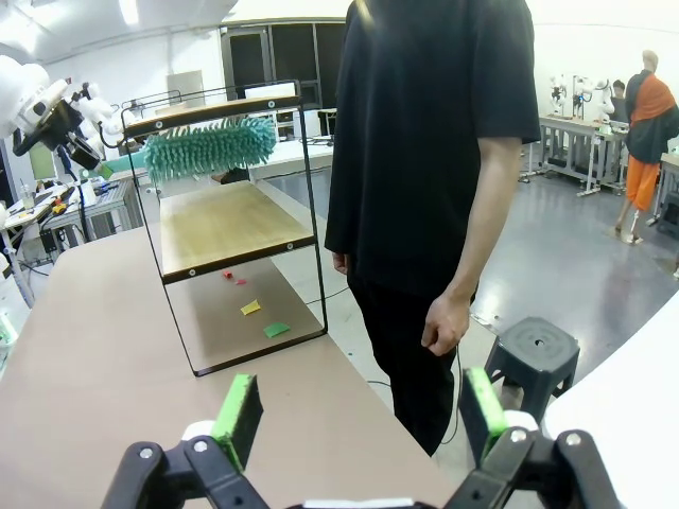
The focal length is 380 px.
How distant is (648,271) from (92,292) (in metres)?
3.12

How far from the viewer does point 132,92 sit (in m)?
4.92

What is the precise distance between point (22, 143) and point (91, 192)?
2059 mm

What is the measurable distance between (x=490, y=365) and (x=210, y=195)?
3.305 feet

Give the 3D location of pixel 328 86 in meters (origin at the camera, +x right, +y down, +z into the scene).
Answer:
(-0.247, -3.540, 6.960)

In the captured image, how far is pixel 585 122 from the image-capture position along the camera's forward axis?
3393 millimetres

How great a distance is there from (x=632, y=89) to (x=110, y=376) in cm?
342.0

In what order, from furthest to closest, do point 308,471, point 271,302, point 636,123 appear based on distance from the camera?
point 636,123 > point 271,302 > point 308,471

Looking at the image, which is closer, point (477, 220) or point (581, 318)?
point (477, 220)

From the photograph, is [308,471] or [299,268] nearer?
[308,471]

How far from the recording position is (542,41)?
4.21 meters

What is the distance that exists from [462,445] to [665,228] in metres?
3.29

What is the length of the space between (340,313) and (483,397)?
203.1 centimetres

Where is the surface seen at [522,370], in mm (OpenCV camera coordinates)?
(561, 323, 1060)

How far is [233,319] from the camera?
625mm

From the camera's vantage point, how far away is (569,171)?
12.586 feet

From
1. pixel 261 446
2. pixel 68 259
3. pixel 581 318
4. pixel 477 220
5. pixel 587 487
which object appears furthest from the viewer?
pixel 581 318

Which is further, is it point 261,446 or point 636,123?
point 636,123

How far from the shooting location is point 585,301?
194.3cm

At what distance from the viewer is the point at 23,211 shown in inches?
75.96

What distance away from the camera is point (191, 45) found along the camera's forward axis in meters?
5.08

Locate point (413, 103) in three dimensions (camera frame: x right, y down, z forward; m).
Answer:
(0.105, -0.237, 0.515)

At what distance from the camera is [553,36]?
13.367 ft
